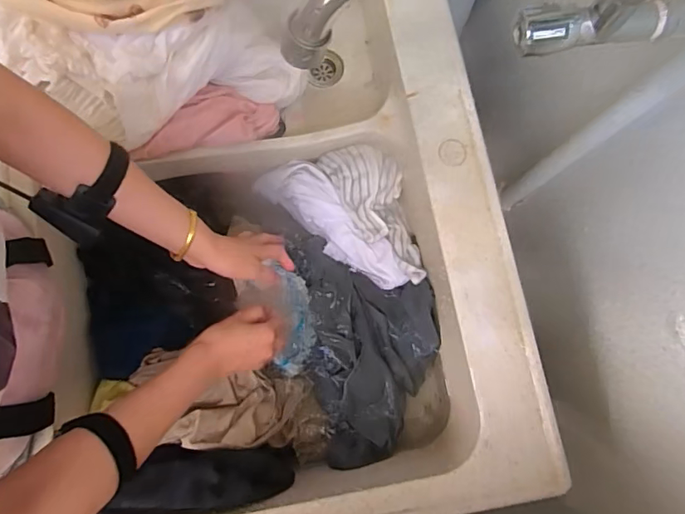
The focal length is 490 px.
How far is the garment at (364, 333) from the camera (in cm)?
67.2
